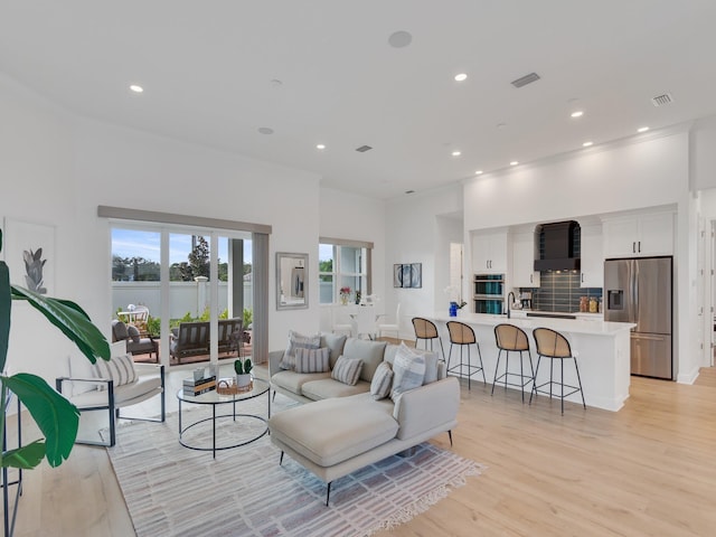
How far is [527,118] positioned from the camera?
497 centimetres

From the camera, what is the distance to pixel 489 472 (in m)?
2.90

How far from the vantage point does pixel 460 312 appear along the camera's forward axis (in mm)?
6293

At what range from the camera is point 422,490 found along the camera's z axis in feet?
8.75

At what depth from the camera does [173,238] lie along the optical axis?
6117 mm

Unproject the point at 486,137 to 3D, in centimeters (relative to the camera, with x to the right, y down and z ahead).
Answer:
(198, -203, 565)

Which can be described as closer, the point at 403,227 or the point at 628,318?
the point at 628,318

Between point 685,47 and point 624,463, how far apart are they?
12.6 ft

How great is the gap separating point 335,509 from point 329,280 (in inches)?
271

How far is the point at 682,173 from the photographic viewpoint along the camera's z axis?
523cm

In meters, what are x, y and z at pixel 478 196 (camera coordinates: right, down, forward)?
(2.56, -1.53, 7.77)

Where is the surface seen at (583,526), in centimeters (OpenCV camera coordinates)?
(141, 161, 228)

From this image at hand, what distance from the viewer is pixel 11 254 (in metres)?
4.10

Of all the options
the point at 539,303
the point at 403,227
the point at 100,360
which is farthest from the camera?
the point at 403,227

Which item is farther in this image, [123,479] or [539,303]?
[539,303]

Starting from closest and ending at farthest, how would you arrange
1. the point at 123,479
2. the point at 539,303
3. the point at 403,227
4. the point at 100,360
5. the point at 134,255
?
the point at 123,479
the point at 100,360
the point at 134,255
the point at 539,303
the point at 403,227

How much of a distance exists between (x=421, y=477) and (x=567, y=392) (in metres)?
2.75

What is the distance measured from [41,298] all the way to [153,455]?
7.89ft

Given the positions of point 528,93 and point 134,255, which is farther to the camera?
point 134,255

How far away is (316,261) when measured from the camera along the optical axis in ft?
25.0

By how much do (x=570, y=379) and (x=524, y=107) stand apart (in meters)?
3.48

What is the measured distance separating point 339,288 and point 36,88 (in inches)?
258

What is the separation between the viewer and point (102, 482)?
282 cm
